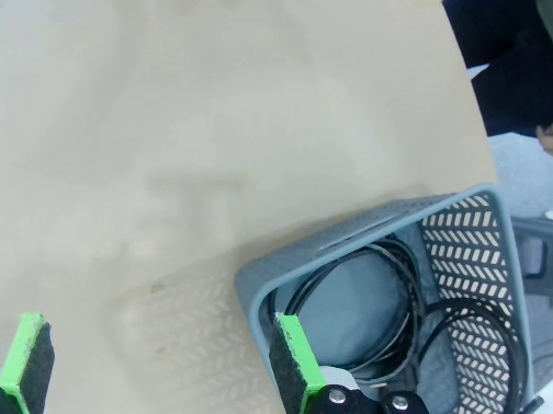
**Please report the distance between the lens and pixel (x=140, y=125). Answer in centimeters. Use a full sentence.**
The camera sees pixel (x=140, y=125) at a depth of 33.6 cm.

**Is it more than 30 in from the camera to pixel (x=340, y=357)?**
nope

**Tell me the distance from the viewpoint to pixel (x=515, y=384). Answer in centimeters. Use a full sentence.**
Along the camera's viewing axis, pixel (x=515, y=384) is 30.1 cm out.

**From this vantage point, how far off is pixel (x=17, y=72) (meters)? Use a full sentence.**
From where the picture was taken, pixel (x=17, y=72) is about 0.312 m away.

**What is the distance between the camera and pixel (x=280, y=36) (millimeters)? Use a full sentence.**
The distance from the camera to pixel (x=280, y=36) is 357 mm.

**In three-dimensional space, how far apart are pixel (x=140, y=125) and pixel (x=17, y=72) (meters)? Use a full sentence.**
The real-world distance between pixel (x=140, y=125) and pixel (x=17, y=72) is approximately 0.145 m.

